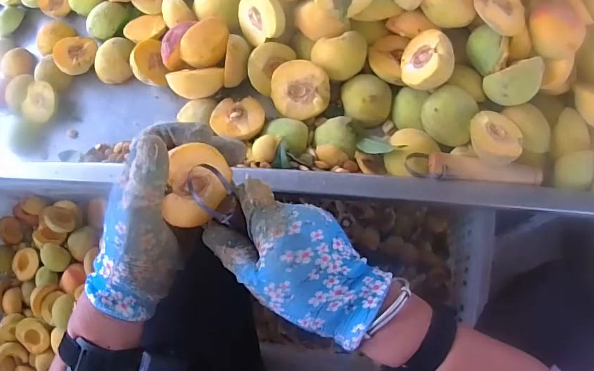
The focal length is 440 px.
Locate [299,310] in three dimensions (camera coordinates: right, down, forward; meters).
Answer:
(0.004, 0.084, 0.289)

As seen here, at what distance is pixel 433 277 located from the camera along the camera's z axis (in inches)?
26.73

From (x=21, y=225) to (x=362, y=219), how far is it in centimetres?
63.9

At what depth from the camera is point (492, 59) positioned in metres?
0.381

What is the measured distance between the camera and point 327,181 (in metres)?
0.391

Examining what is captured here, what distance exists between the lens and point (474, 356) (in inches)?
10.64

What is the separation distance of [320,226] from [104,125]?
1.100 feet

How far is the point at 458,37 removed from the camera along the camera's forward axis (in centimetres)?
42.6

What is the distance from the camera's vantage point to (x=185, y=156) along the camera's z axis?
301 mm

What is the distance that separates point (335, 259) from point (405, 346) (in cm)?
8.0

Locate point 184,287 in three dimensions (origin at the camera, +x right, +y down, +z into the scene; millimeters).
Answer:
(-95, 88, 360)

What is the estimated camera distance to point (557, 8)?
0.348 metres

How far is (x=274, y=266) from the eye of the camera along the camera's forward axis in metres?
0.286

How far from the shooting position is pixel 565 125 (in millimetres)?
372

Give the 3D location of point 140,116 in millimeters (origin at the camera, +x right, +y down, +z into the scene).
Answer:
(-185, -85, 496)
